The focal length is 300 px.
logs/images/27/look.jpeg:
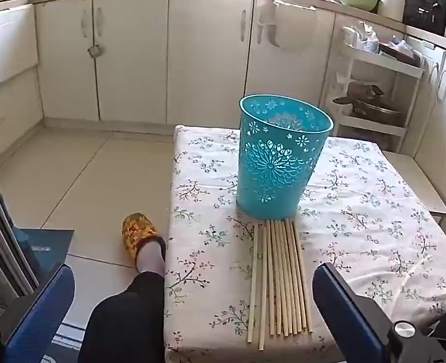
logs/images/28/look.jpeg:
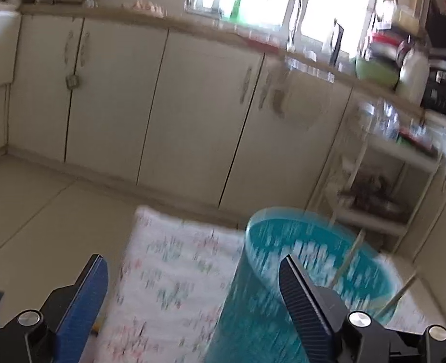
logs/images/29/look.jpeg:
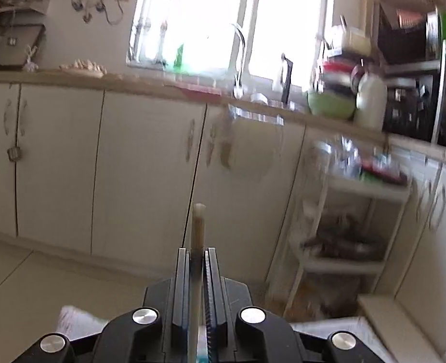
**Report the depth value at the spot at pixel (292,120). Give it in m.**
Around 1.029m.

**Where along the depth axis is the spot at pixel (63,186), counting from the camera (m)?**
Somewhere near 1.022m.

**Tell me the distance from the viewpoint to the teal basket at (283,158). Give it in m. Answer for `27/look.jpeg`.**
That's 0.372m.

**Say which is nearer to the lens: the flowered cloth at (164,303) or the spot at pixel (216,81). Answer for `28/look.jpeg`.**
The flowered cloth at (164,303), I think.

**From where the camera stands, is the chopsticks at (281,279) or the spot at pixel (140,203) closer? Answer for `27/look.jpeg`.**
The chopsticks at (281,279), by the look of it.

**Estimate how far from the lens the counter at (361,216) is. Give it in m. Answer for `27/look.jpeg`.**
About 0.473m from the camera.

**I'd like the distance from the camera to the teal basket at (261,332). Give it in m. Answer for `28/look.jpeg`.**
I'd estimate 0.178m.

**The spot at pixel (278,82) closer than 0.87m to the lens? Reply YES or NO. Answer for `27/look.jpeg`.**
NO

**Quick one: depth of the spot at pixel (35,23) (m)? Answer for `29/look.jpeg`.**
Depth: 1.260m.

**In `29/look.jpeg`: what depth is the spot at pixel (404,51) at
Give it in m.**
It's roughly 1.224m from the lens.

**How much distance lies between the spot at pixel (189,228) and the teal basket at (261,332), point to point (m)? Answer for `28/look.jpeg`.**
I get 0.291m.

